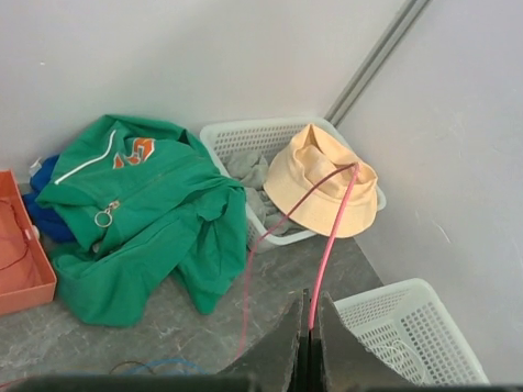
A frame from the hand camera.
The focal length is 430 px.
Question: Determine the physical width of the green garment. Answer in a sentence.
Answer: In reality, the green garment is 24.3 centimeters wide.

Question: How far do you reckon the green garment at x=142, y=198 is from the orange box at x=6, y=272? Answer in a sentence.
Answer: Measured in 3D, the distance from the green garment at x=142, y=198 to the orange box at x=6, y=272 is 20.2 centimeters.

